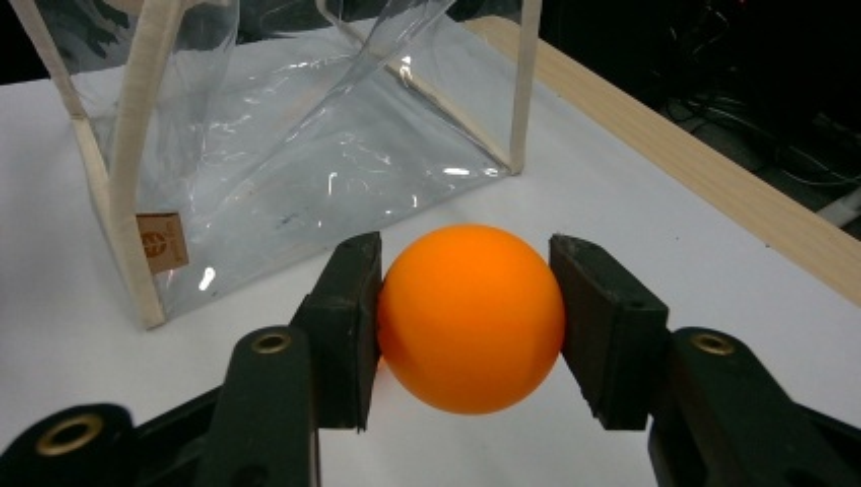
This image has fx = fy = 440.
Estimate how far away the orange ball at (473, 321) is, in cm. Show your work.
Real size ≈ 3.5 cm
Edge pixels: (404, 252), (537, 385)
Size in pixels = √((537 - 404)² + (385 - 252)²) = 188 px
Distance = focal length × real size / size in pixels = 440 × 3.5 / 188 = 8.2 cm
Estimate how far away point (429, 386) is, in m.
0.08
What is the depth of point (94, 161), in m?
0.29
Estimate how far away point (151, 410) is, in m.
0.19
